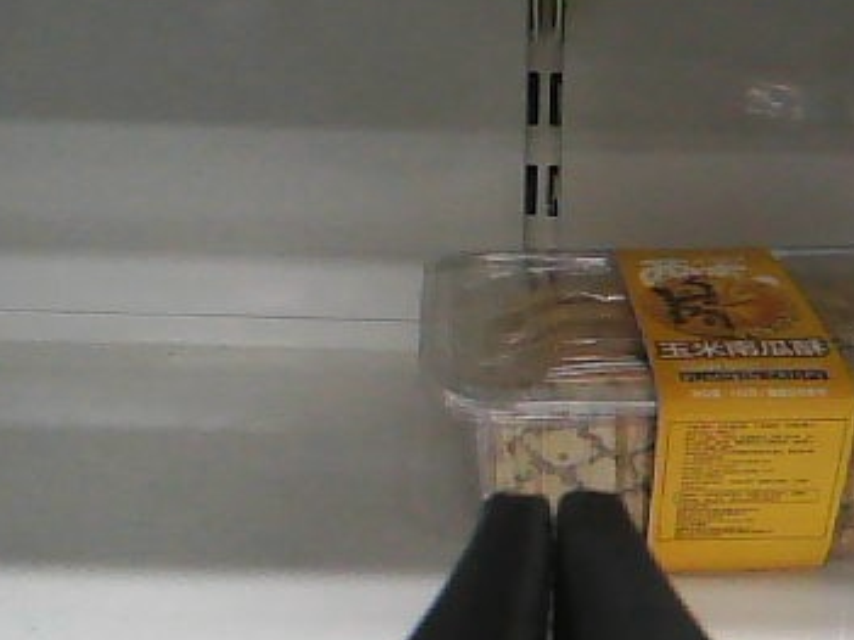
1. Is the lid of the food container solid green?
No, the lid is clear plastic.
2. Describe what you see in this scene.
A clear plastic container of food with a printed paper band around it sits on a pale, mostly empty shelf. Two dark gripper fingers reach in from the bottom of the view, in front of the container. Behind it, a vertical metal strip with slots runs up the back wall.
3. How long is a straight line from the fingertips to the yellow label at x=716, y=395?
The yellow label at x=716, y=395 is located 31.8 centimeters from the end effector's fingertips.
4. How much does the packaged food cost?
Can't tell; no price is visible.
